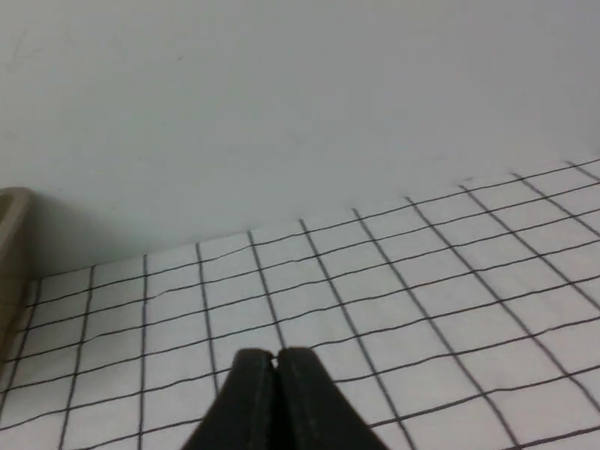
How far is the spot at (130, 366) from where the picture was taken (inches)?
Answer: 18.0 inches.
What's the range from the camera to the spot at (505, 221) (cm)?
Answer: 54.2 centimetres.
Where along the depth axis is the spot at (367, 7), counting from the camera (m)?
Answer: 0.532 metres.
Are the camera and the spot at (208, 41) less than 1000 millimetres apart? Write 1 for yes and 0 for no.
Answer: 1
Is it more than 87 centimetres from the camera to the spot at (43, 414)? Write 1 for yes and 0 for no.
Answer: 0
